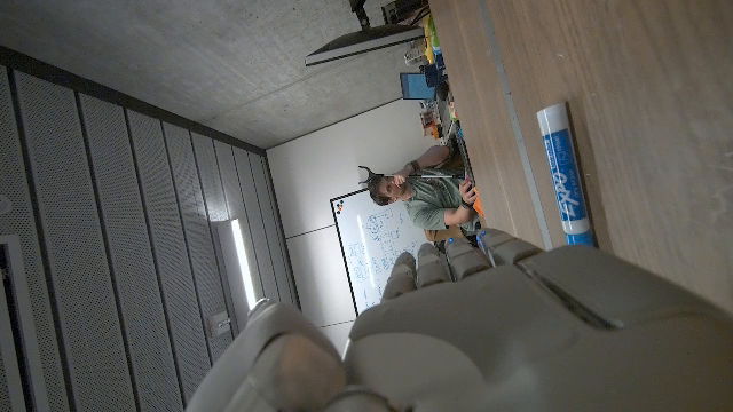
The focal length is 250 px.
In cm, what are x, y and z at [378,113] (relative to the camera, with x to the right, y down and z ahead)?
(9.7, -87.0, 228.8)

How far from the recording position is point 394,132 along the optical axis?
88.97 inches

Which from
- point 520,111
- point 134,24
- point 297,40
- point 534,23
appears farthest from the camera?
point 297,40

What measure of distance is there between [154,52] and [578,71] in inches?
65.44

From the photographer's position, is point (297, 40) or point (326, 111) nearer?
point (297, 40)

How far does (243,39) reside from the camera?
4.134ft

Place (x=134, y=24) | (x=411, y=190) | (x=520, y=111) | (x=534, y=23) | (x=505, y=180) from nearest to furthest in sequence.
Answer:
(x=534, y=23)
(x=520, y=111)
(x=505, y=180)
(x=134, y=24)
(x=411, y=190)

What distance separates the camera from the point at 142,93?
55.49 inches

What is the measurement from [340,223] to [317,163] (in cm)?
63.2

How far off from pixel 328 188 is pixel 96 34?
158.2cm

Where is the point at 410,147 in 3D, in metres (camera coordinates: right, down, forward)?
(0.377, -0.580, 2.231)

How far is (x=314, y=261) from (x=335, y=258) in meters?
0.206

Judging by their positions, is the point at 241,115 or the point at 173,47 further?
the point at 241,115

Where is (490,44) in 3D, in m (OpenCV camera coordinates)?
(0.142, -0.186, 0.293)

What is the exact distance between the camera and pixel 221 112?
1762 millimetres

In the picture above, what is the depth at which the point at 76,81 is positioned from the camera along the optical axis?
119.2 cm

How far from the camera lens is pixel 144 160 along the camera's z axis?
4.619 ft

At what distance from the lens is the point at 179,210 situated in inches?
60.28

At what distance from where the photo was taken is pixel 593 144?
0.168 metres

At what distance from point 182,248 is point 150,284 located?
0.249 meters

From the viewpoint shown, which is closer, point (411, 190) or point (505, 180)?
point (505, 180)

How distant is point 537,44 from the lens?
0.203 meters

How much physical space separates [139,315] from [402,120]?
6.983 ft
